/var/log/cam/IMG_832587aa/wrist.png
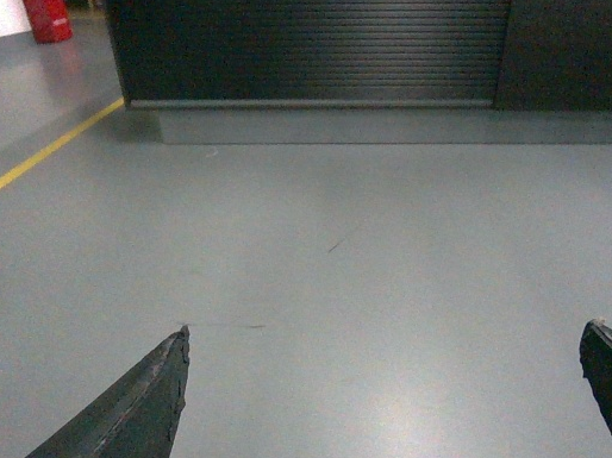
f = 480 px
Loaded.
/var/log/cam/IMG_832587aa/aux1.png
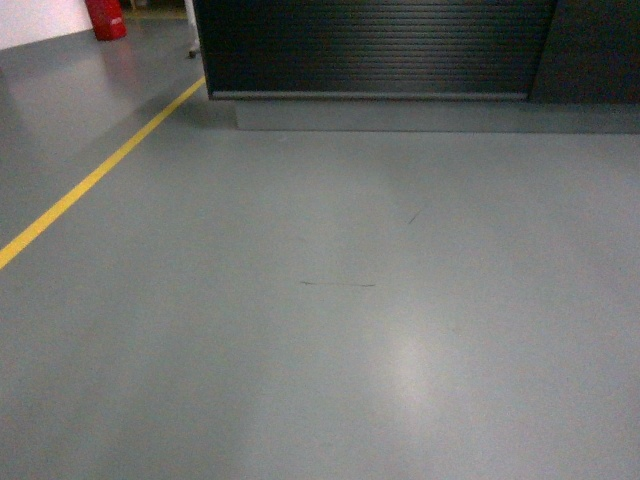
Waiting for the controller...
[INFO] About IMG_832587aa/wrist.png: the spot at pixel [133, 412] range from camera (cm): 7.7
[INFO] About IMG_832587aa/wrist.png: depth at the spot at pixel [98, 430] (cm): 7.4
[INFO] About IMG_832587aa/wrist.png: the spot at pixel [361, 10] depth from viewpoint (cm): 158.3
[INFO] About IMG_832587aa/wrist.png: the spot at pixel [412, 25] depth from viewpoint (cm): 157.8
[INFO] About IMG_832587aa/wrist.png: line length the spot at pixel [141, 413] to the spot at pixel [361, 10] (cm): 169.9
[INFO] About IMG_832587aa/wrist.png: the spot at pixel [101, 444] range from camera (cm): 7.1
